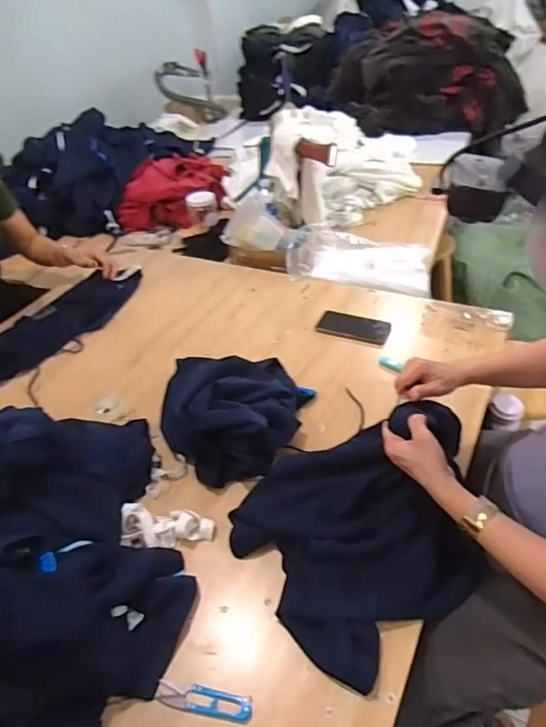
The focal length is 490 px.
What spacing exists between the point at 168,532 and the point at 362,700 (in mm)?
352

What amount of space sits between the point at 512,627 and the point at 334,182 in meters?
1.575

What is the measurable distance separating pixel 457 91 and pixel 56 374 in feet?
6.812

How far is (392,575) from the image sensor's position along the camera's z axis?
2.166ft

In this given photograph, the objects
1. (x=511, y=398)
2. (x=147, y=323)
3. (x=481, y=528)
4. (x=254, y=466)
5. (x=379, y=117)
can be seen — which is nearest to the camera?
(x=481, y=528)

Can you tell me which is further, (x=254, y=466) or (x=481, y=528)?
(x=254, y=466)

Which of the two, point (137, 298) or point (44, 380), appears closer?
point (44, 380)

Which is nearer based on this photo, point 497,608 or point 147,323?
point 497,608

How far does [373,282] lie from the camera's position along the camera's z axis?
125.2cm

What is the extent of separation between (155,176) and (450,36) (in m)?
1.419

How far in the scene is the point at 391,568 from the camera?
66.5cm

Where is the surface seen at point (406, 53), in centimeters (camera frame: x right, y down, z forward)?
(59.0, -137.2, 218.6)

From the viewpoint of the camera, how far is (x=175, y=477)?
851mm

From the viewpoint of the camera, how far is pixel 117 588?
64.8cm

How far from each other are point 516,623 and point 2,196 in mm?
1458

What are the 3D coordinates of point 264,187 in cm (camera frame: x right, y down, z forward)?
(-2.5, -52.9, 148.3)

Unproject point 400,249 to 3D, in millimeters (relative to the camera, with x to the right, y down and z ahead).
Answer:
(363, -321, 1387)

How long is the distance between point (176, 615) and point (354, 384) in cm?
53.9

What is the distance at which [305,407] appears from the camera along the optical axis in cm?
95.5

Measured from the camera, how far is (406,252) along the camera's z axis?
4.527 feet

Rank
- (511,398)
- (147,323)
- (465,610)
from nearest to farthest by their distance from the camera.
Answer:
(465,610)
(511,398)
(147,323)

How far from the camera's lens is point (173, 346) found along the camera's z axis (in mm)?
1085

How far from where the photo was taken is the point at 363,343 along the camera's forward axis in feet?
3.598
